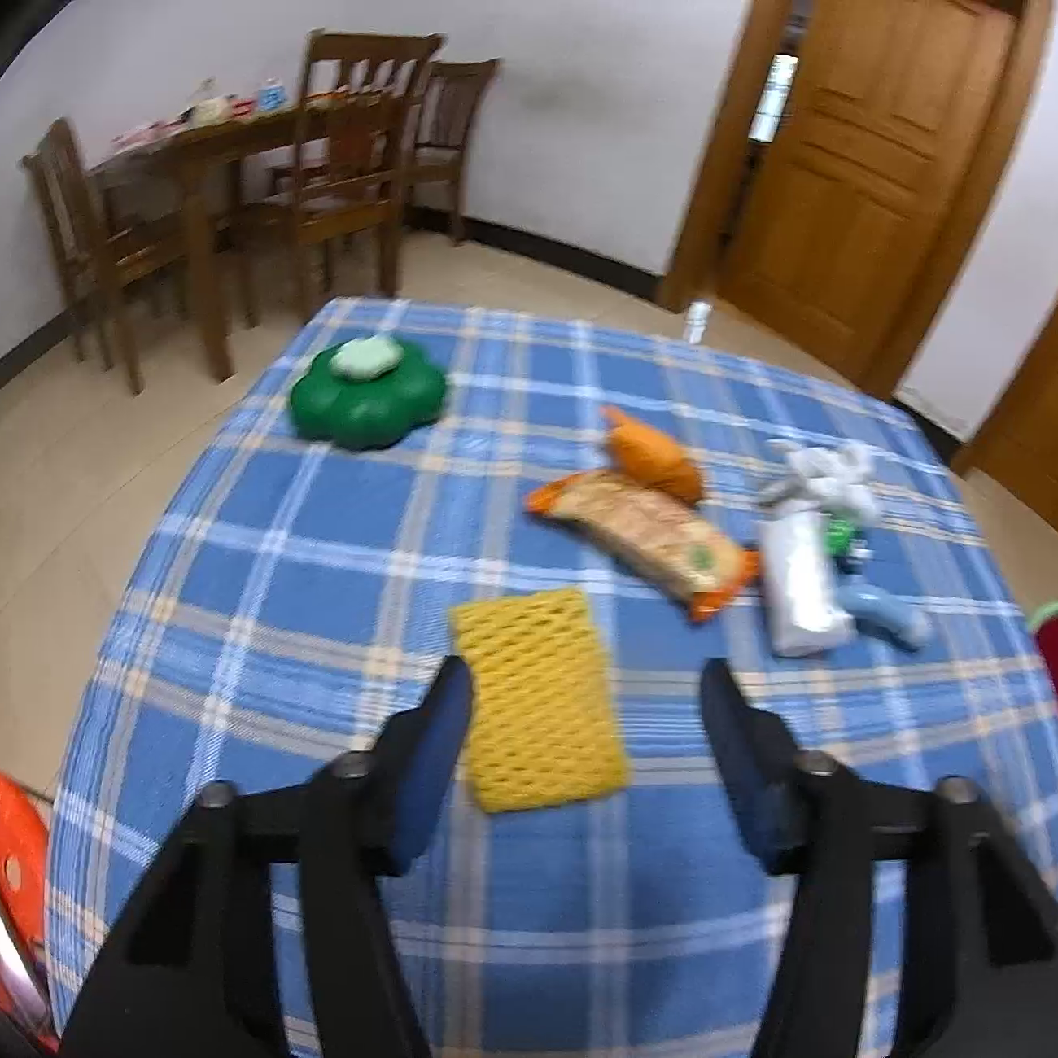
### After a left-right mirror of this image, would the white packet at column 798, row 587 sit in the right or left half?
left

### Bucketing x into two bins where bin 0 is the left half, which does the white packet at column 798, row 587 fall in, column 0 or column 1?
column 1

